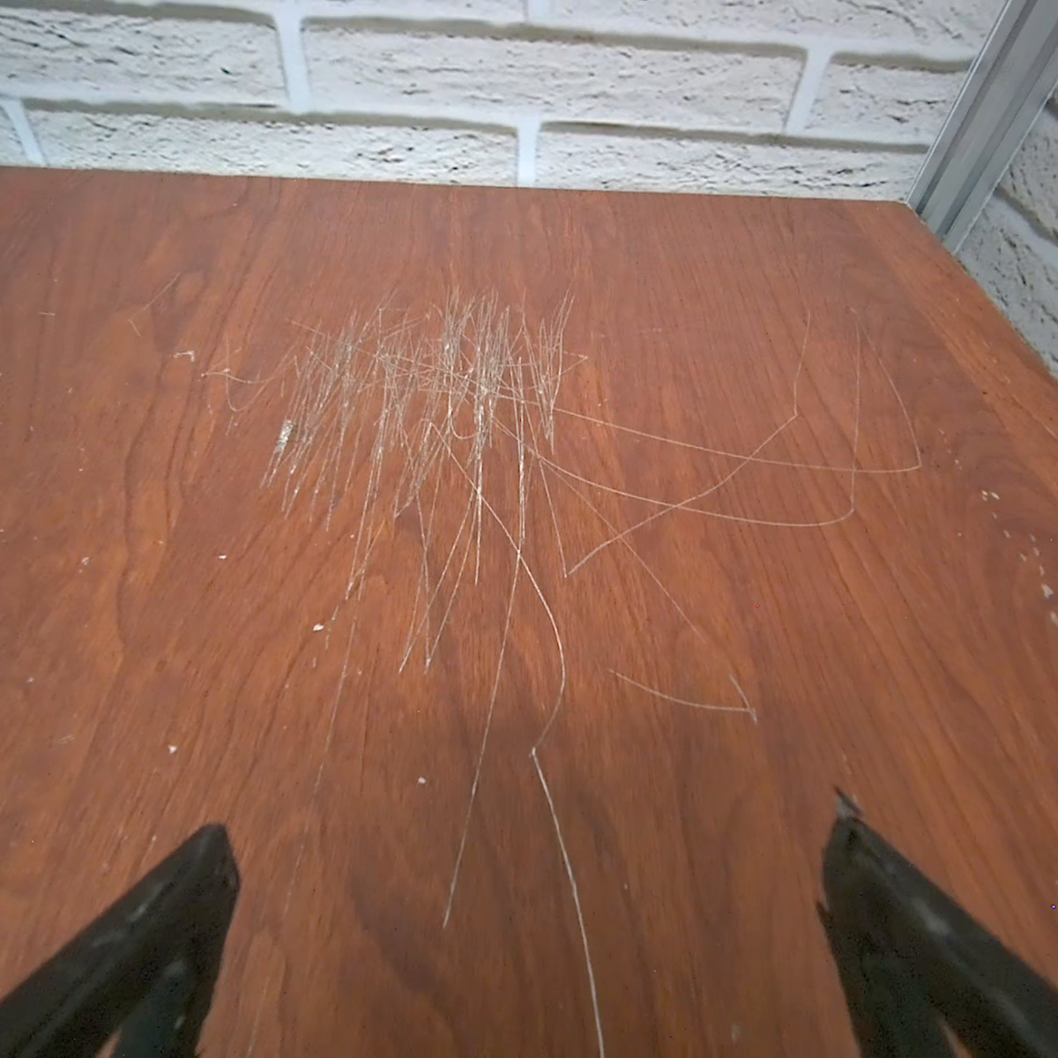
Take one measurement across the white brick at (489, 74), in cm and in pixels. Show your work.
Physical size ≈ 30.9 cm
Endpoints: (309, 65), (793, 91)
Size in pixels = √((793 − 309)² + (91 − 65)²) = 485 px
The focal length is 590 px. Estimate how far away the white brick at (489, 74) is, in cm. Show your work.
Distance from the camera = focal length × physical size / size in pixels = 590 × 30.9 / 485 = 37.6 cm
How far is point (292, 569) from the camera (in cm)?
20.8
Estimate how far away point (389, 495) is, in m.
0.233
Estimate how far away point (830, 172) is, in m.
0.427
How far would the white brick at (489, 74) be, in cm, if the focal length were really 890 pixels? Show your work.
Distance from the camera = focal length × physical size / size in pixels = 890 × 30.9 / 485 = 56.7 cm
